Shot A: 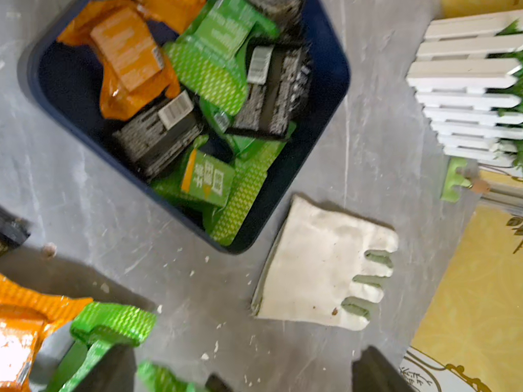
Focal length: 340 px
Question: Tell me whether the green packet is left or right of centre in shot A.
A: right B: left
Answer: B

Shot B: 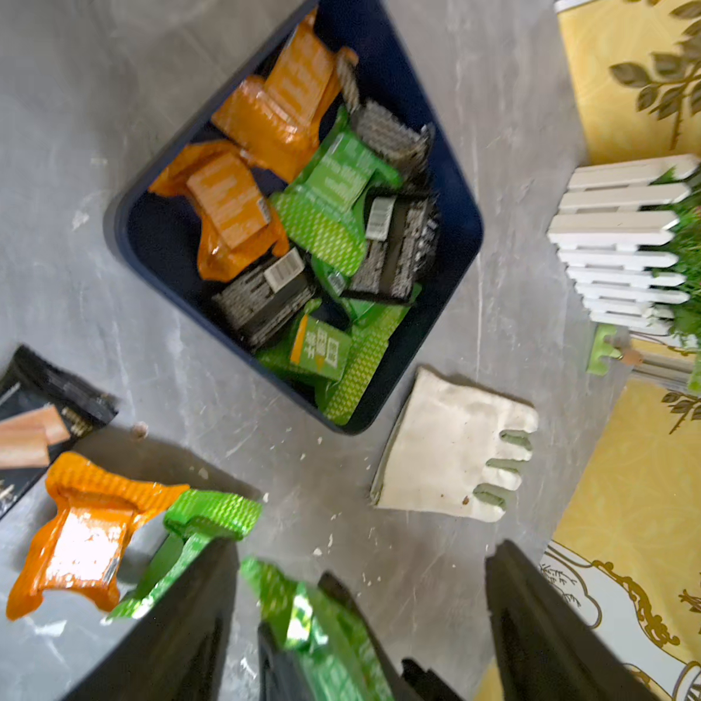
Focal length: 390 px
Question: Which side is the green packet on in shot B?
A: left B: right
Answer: A

